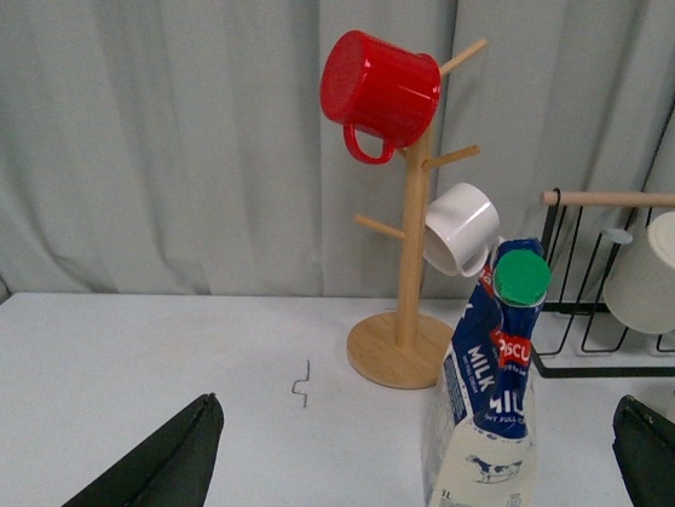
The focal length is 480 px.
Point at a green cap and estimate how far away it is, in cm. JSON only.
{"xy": [521, 275], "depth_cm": 26.9}
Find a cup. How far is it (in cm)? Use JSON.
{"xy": [381, 87], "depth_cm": 34.6}
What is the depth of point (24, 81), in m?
0.468
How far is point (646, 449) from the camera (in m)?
0.088
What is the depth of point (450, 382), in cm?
34.2
